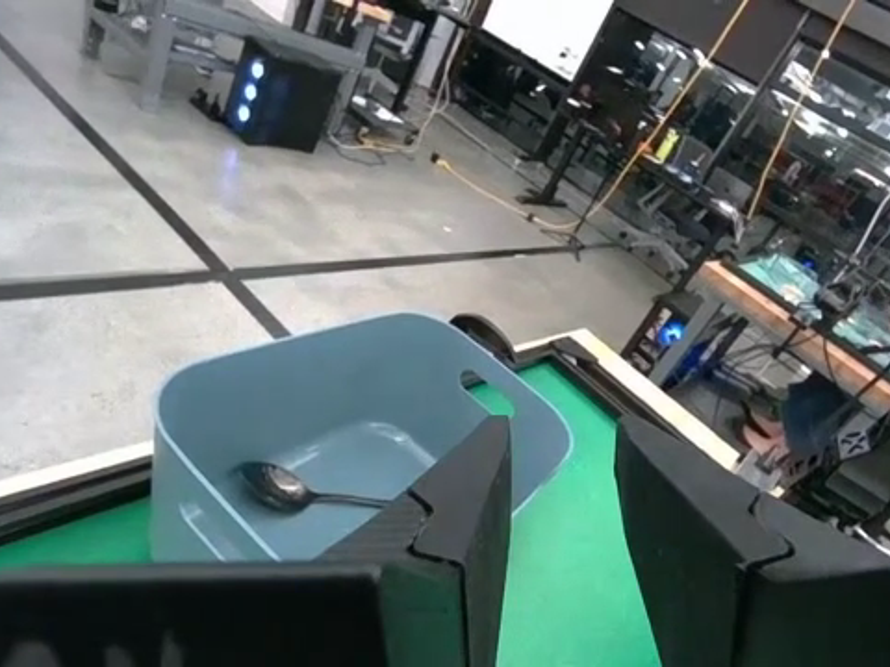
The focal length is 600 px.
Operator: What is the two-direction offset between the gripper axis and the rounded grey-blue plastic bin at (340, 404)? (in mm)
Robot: left by 150 millimetres / down by 165 millimetres
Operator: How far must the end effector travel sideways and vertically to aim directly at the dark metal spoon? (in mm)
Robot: left by 174 millimetres / down by 188 millimetres
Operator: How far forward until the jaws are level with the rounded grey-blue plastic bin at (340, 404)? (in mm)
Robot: 350 millimetres
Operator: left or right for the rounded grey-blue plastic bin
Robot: left
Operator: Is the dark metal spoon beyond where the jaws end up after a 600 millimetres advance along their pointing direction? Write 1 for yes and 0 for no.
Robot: 0
